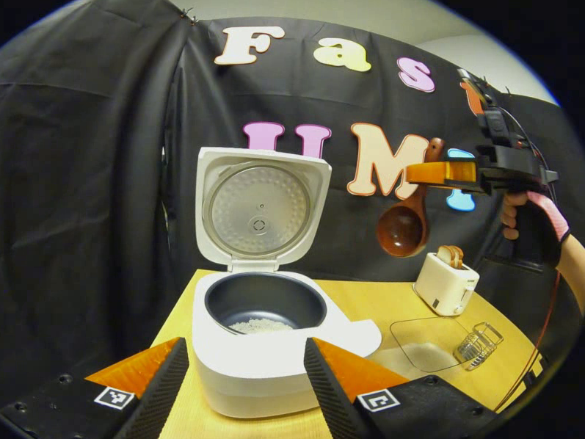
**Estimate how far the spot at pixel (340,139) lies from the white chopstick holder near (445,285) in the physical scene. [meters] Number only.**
0.624

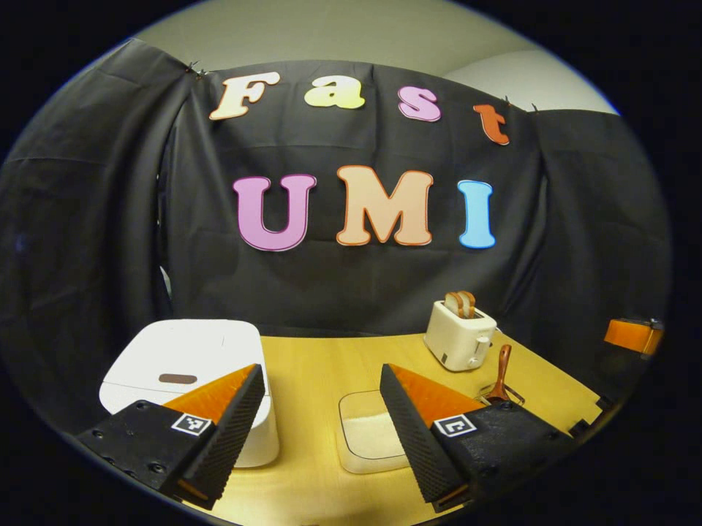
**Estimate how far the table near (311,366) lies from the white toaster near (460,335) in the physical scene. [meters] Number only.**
0.379

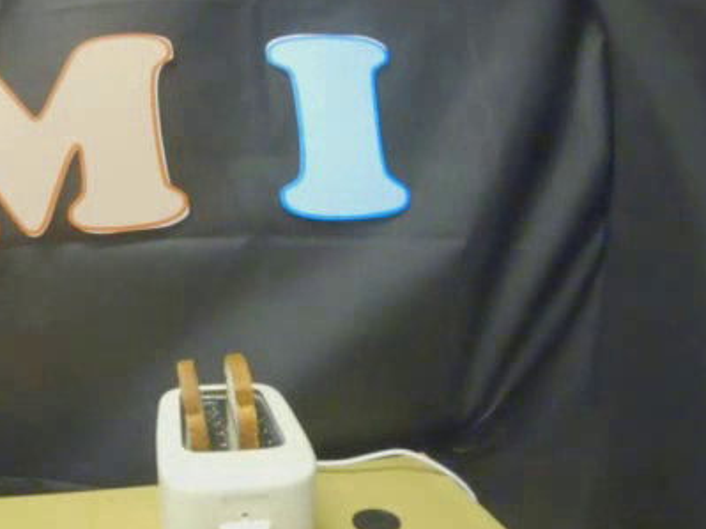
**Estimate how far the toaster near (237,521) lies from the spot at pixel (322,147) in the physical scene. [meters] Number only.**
0.543

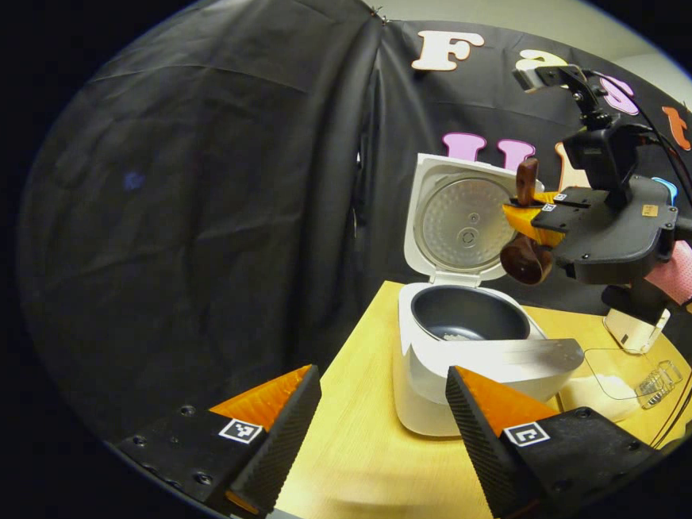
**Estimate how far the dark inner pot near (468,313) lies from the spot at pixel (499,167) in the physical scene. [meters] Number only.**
0.564

